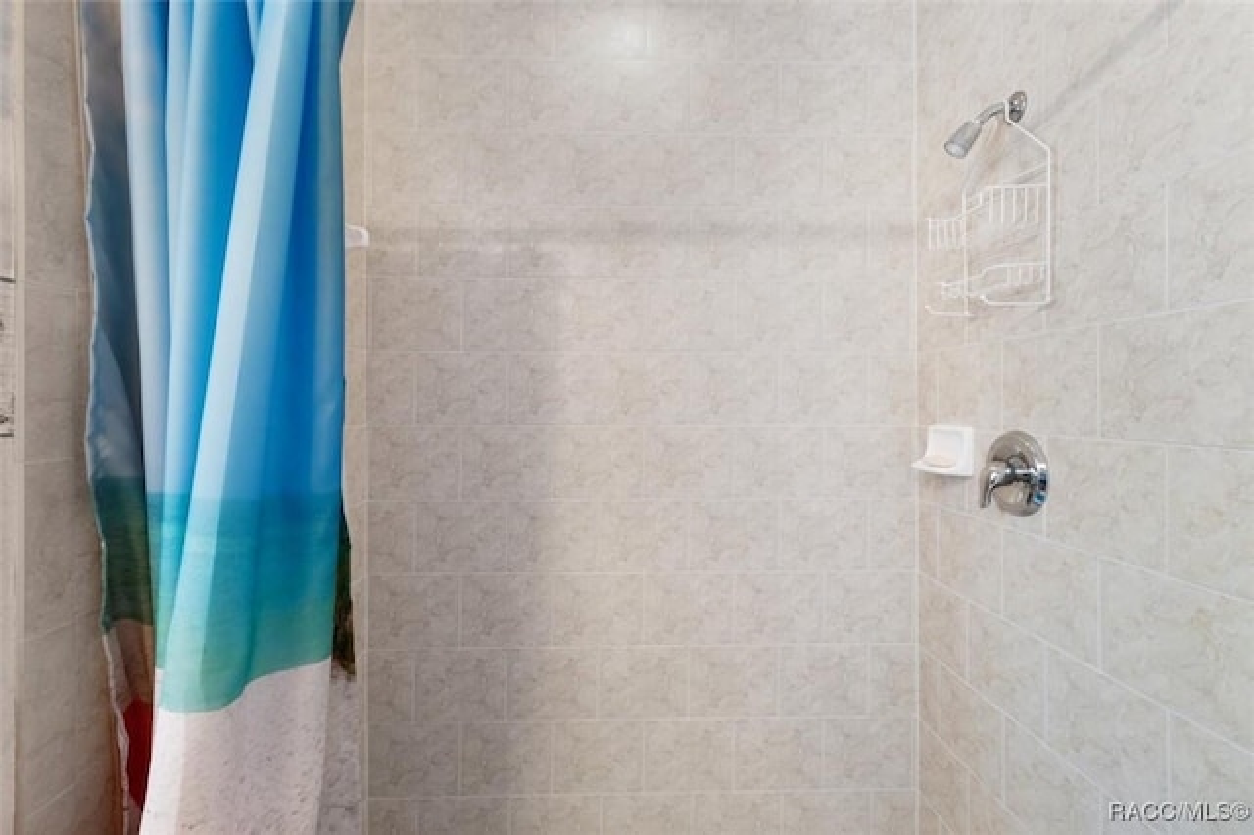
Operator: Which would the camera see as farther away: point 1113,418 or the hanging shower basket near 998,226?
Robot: The hanging shower basket near 998,226, by depth.
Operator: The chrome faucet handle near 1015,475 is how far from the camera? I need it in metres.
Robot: It's 1.43 m away.
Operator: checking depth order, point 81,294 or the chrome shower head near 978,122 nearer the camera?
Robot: Point 81,294 is the nearer one.
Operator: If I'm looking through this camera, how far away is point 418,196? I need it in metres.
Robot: Roughly 1.83 m from the viewpoint.
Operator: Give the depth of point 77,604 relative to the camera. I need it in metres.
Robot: About 1.09 m from the camera.
